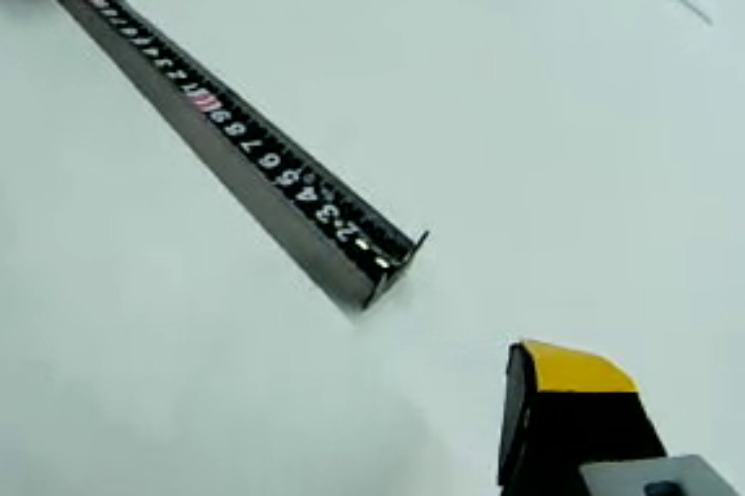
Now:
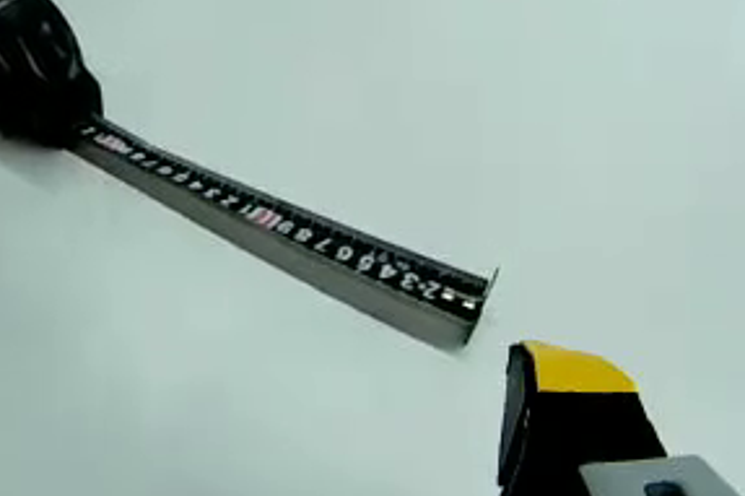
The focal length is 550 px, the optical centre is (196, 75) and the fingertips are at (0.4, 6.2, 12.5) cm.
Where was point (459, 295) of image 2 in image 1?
[375, 248]
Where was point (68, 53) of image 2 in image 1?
out of view
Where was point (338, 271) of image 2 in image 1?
[255, 177]
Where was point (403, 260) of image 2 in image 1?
[329, 189]
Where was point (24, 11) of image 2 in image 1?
out of view
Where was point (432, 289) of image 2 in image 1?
[348, 231]
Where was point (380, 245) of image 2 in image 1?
[311, 164]
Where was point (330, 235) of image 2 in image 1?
[264, 137]
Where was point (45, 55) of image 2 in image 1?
out of view
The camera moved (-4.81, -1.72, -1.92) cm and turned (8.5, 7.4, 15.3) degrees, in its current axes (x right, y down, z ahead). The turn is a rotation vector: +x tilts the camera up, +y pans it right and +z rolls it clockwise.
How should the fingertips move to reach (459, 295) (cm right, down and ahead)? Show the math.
Same point in image 1: (375, 248)
Lens distortion: too large to triangulate
Depth by eye ≈ 18.1 cm
Right of the camera ≈ 10.0 cm
Down from the camera ≈ 8.4 cm
Offset = (right, down, depth) − fingertips = (10.0, 8.4, 18.1) − (0.4, 6.2, 12.5) = (9.6, 2.2, 5.6) cm
Between the fingers? no
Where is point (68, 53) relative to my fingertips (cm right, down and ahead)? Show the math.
Same point in image 1: out of view, so can't triangulate
Depth by eye ≈ 29.8 cm
Right of the camera ≈ -7.1 cm
Down from the camera ≈ -1.2 cm
Offset = (right, down, depth) − fingertips = (-7.1, -1.2, 29.8) − (0.4, 6.2, 12.5) = (-7.5, -7.4, 17.3) cm
Between the fingers? no
